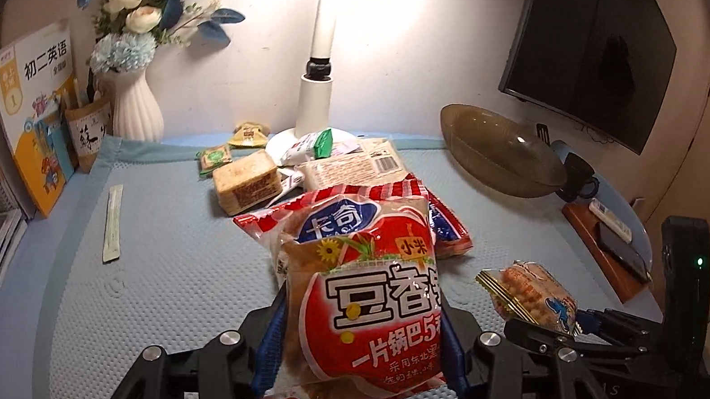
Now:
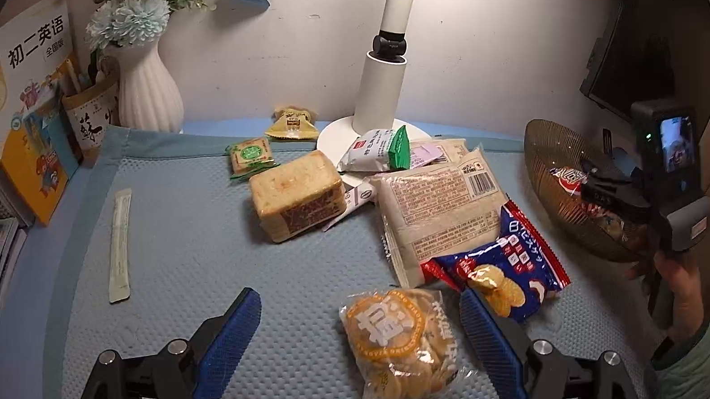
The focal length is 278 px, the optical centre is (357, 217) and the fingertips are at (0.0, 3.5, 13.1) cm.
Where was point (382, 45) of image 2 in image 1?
[312, 68]
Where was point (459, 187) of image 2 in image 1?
[366, 167]
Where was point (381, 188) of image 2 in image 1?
[306, 172]
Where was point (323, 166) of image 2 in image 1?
[265, 159]
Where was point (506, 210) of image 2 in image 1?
[407, 181]
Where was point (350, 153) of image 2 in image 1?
[288, 152]
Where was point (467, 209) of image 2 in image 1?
[373, 183]
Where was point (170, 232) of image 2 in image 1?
[153, 212]
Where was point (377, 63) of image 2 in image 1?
[309, 83]
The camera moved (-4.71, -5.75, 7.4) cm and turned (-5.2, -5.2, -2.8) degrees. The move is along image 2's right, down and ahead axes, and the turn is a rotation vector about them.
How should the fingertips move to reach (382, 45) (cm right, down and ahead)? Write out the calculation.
Same point in image 1: (312, 68)
Lens distortion: too large to triangulate
Depth ~ 24.6 cm
Right of the camera ~ 2.6 cm
Down from the camera ~ -17.8 cm
From the fingertips = (right, down, depth) - fingertips = (2.6, -17.8, 24.6) - (0.0, 3.5, 13.1) = (2.6, -21.3, 11.5) cm
If I closed now, would that point be between the fingertips? no
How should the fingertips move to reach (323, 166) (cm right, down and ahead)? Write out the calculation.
Same point in image 1: (265, 159)
Lens distortion: too large to triangulate
Depth ~ 23.8 cm
Right of the camera ~ -3.0 cm
Down from the camera ~ -4.5 cm
From the fingertips = (right, down, depth) - fingertips = (-3.0, -4.5, 23.8) - (0.0, 3.5, 13.1) = (-3.0, -8.0, 10.7) cm
If I closed now, would that point be between the fingertips? no
